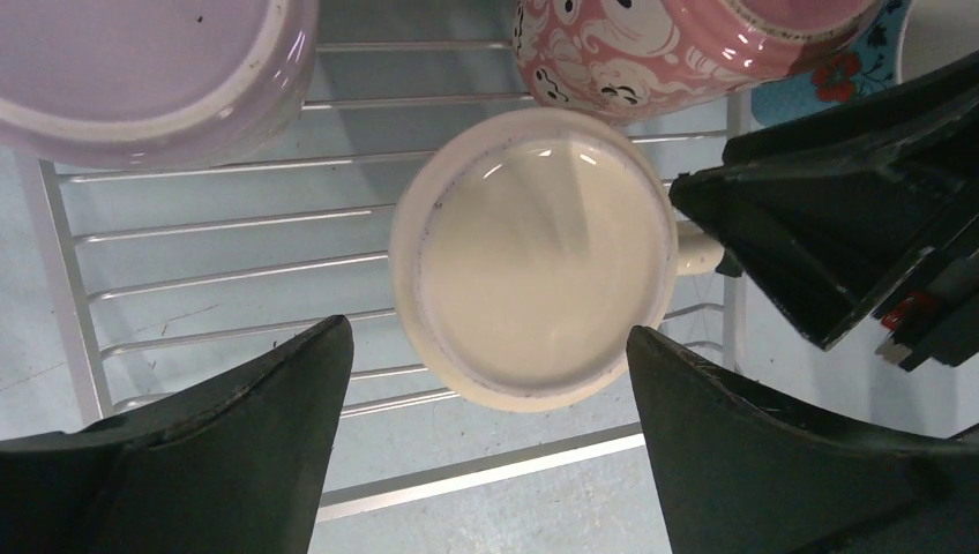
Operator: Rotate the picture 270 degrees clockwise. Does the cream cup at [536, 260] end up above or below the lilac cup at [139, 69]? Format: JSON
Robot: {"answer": "above"}
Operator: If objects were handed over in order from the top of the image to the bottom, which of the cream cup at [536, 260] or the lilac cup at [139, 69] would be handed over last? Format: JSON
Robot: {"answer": "the cream cup"}
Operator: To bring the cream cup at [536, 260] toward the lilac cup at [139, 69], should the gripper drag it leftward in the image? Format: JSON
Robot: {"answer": "yes"}
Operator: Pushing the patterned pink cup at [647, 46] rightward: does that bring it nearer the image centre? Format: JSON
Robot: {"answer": "no"}
